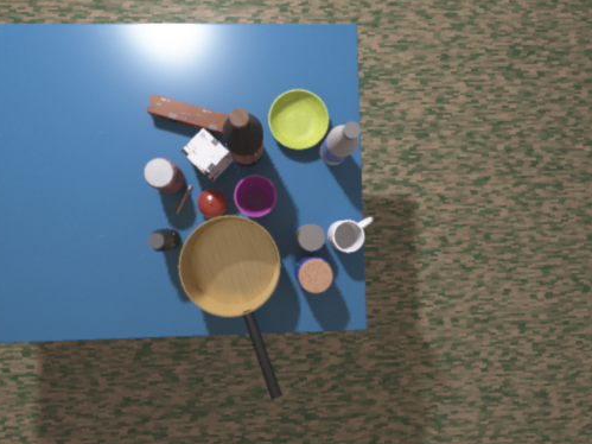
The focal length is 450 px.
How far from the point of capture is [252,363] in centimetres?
175.1

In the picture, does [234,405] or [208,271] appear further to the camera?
[234,405]

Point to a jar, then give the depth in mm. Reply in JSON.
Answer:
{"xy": [164, 175], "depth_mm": 887}

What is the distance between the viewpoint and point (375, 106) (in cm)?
179.9

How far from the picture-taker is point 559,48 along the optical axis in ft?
6.088

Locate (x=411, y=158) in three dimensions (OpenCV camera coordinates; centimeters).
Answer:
(46.2, -25.7, 180.6)

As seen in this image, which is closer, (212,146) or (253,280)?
(212,146)

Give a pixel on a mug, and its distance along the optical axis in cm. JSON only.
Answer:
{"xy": [348, 234], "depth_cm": 101.6}

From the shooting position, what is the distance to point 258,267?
1002mm

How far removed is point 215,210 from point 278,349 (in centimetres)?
96.7

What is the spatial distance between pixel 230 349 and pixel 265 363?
0.922 metres

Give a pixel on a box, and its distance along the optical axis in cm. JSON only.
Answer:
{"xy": [208, 154], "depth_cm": 88.4}

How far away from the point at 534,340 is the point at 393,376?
59.0 centimetres

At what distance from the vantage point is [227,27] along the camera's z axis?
39.73 inches

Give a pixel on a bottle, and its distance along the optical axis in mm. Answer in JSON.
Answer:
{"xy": [164, 240], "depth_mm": 864}

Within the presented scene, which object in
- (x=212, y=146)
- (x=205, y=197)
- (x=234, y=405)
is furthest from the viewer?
(x=234, y=405)

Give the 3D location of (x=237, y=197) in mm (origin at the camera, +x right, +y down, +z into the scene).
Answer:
(-120, -50, 914)

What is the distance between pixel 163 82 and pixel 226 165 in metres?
0.241

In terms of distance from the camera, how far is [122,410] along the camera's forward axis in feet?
5.627

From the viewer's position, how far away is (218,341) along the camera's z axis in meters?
1.743

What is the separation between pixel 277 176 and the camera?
3.319 ft
